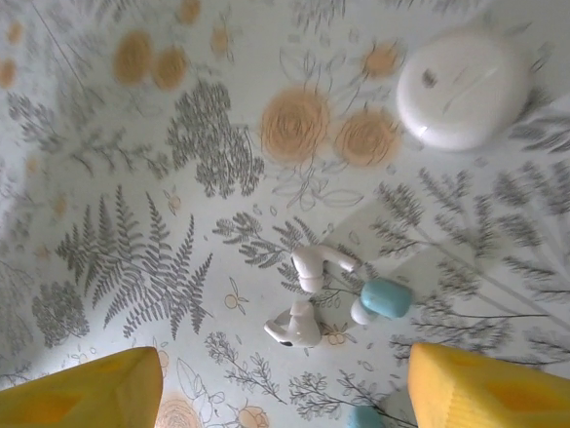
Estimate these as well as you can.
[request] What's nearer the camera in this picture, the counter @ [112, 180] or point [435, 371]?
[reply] point [435, 371]
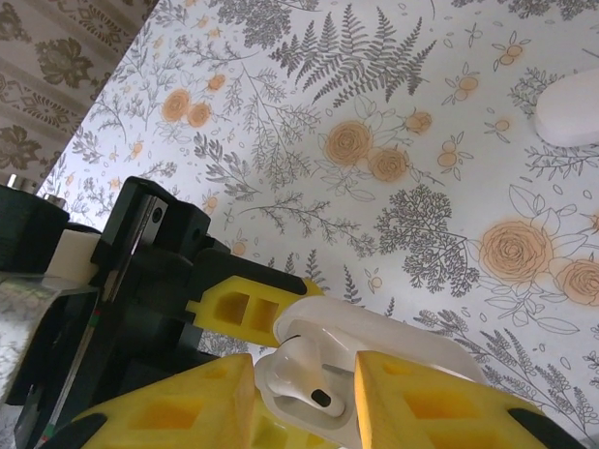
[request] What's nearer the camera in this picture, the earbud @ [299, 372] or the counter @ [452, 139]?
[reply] the earbud
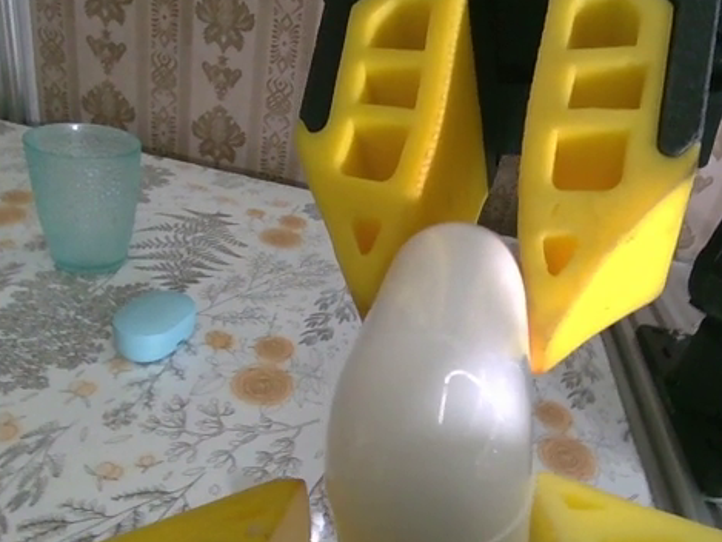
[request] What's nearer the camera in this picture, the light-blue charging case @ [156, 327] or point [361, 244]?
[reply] point [361, 244]
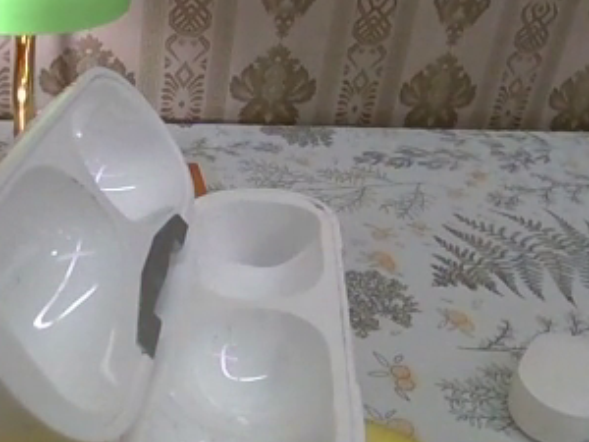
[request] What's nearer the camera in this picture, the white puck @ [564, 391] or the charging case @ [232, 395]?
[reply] the charging case
